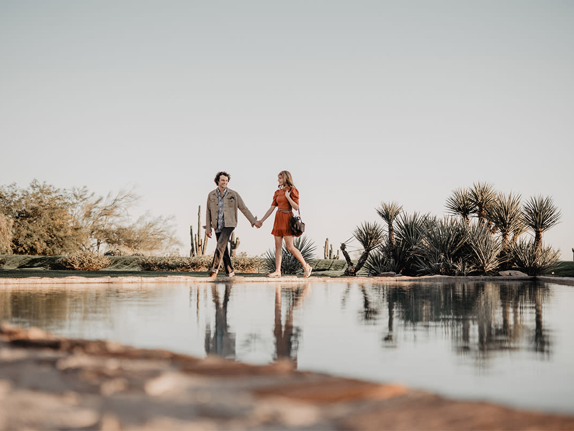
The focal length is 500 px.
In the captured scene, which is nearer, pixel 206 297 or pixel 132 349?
pixel 132 349

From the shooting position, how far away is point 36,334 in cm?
250

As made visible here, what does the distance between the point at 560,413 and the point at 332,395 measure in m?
0.68

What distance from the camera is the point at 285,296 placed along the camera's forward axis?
657 centimetres

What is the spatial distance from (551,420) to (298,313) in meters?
3.15

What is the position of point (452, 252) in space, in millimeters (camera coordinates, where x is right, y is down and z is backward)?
(4062, 908, -12528)

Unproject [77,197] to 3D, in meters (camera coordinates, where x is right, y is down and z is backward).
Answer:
(-11.56, -0.99, -27.51)

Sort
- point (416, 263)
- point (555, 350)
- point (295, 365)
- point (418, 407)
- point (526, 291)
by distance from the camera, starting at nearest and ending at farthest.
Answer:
point (418, 407)
point (295, 365)
point (555, 350)
point (526, 291)
point (416, 263)

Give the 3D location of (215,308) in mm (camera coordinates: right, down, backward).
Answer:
(-679, 892, -4805)

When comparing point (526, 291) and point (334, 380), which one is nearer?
point (334, 380)

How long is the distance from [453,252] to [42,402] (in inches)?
477

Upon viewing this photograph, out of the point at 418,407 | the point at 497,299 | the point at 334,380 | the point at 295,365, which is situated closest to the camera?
the point at 418,407

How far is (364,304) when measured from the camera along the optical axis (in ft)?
18.1

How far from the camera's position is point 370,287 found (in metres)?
8.89

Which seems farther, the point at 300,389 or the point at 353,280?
the point at 353,280

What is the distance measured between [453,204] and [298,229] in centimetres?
651

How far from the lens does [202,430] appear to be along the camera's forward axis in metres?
1.24

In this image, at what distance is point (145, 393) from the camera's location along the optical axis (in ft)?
5.11

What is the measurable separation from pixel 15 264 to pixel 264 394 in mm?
20407

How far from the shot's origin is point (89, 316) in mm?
3931

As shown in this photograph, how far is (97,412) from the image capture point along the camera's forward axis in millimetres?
1342

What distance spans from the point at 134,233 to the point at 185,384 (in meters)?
28.2

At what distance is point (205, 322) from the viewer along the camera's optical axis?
12.4 feet
